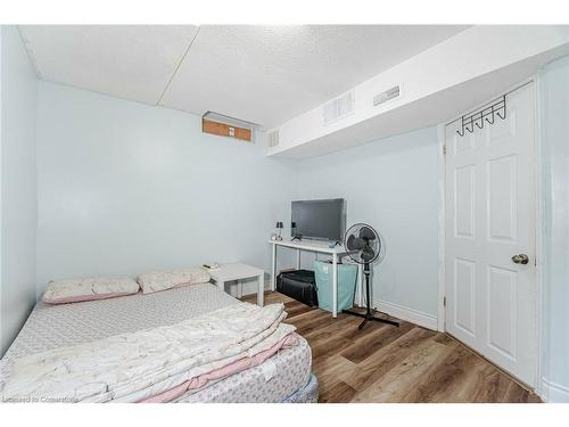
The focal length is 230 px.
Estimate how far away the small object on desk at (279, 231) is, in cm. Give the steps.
Endpoints: (279, 221), (279, 240)
Physical span ≈ 31.2 cm
Span in the image = 240 − 221 = 19 px
Depth = focal length × physical span ÷ span in the image = 230 × 31.2 ÷ 19 = 377.7 cm
